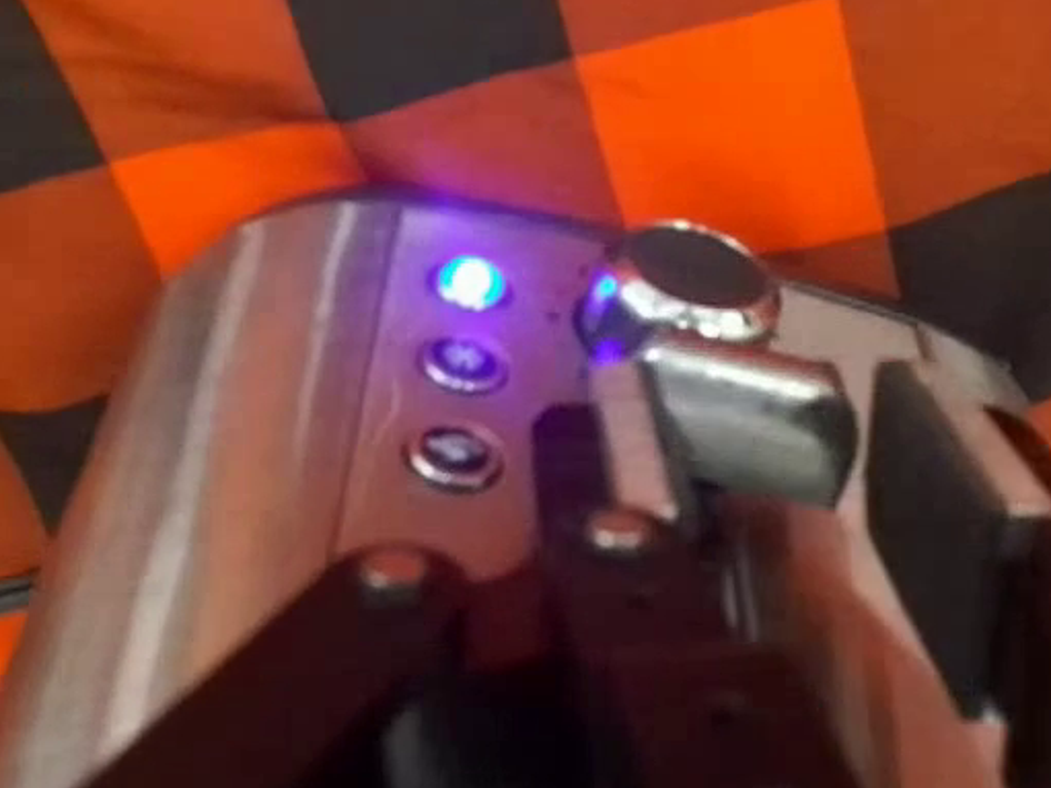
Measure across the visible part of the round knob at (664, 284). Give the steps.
Real span ≈ 2.4 cm
Edge pixels: (591, 289), (772, 279)
Apparent span = √((772 − 591)² + (289 − 279)²) = 181 px
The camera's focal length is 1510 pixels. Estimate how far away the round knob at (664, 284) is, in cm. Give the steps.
Depth = focal length × real span ÷ apparent span = 1510 × 2.4 ÷ 181 = 20.0 cm
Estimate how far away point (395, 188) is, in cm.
24.0
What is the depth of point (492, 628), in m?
0.12
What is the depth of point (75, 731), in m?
0.15
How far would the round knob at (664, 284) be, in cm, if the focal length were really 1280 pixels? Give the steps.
Depth = focal length × real span ÷ apparent span = 1280 × 2.4 ÷ 181 = 17.0 cm
